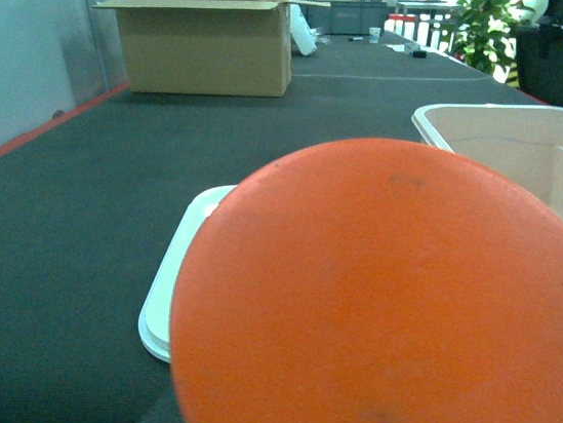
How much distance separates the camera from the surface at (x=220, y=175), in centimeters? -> roughly 73 centimeters
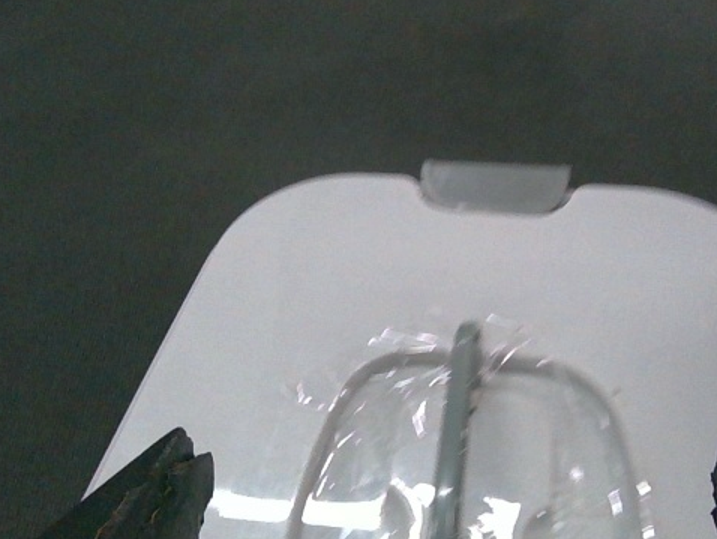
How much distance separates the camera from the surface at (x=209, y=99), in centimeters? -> roughly 42 centimeters
